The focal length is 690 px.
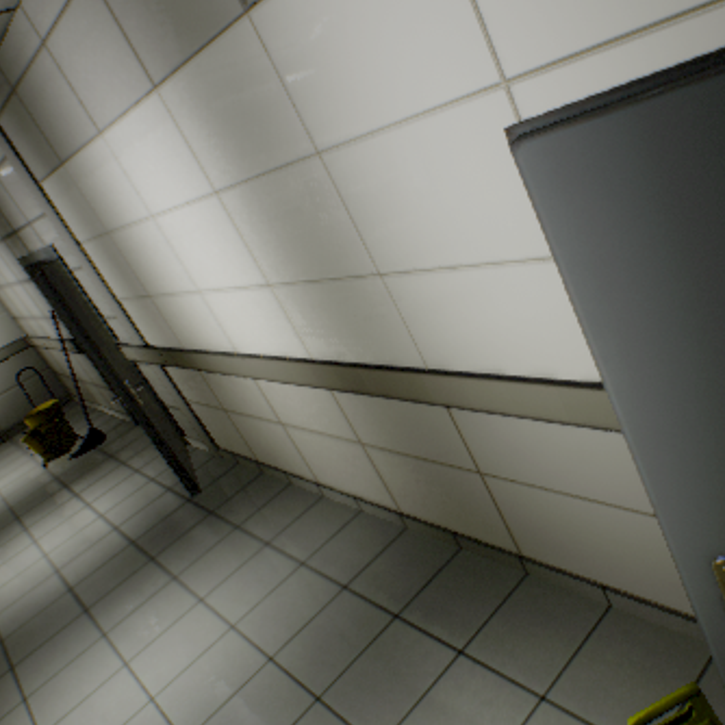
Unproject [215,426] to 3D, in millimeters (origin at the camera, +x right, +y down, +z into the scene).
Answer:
(-1162, 530, 6161)

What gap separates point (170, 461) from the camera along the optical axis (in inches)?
232

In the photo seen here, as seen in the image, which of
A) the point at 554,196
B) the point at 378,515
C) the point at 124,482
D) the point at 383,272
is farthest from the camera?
the point at 124,482

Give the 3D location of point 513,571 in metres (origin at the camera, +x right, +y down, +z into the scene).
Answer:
(0.75, 1.01, 3.30)

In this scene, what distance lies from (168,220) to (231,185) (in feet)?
3.24

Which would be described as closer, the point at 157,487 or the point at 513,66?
the point at 513,66

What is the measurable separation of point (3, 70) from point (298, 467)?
3129 mm

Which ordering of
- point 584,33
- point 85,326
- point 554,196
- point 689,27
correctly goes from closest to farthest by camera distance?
point 554,196 < point 689,27 < point 584,33 < point 85,326

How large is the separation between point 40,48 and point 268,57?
220cm

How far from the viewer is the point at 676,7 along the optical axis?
4.22 ft

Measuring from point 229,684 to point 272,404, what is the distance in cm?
168

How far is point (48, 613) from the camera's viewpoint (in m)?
5.47

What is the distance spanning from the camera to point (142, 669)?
4222 mm

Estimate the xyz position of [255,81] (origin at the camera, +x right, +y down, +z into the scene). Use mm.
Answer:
(-368, -1030, 2637)

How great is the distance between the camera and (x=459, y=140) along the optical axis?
198 cm

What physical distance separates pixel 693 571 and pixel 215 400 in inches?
181

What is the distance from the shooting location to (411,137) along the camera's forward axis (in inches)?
84.1

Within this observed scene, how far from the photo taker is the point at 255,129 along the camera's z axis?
2835 millimetres

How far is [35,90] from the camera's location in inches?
179

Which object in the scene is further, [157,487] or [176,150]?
[157,487]

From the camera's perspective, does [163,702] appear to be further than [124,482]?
No

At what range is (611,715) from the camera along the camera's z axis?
2.40 metres

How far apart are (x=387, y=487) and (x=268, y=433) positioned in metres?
1.39
